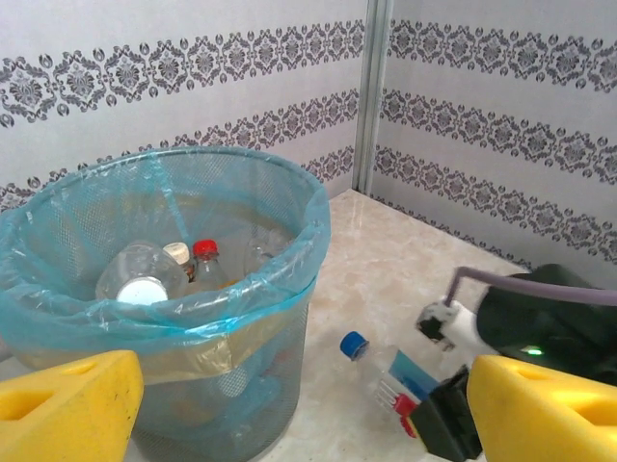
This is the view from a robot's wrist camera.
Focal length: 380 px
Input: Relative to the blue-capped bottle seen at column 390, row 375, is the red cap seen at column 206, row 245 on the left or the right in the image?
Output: left
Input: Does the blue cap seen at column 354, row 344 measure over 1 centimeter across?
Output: yes
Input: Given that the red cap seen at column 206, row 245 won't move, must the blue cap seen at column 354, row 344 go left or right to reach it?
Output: left
